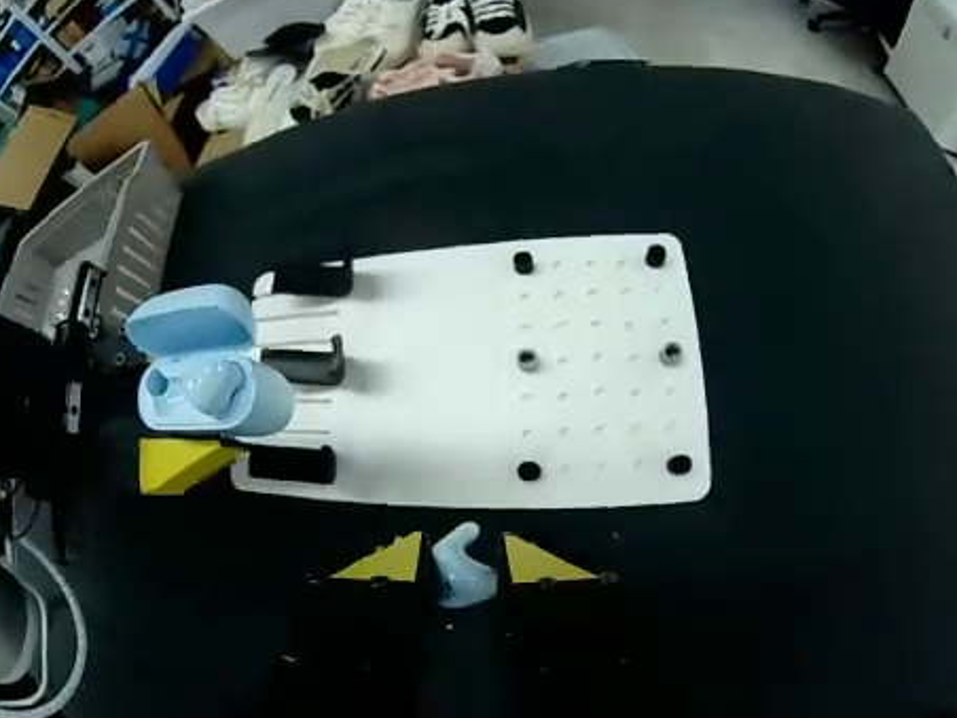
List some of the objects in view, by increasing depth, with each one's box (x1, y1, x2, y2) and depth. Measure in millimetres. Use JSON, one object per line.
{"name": "white perforated board", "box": [233, 235, 711, 508], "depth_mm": 247}
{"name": "cardboard box", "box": [197, 129, 246, 167], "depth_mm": 770}

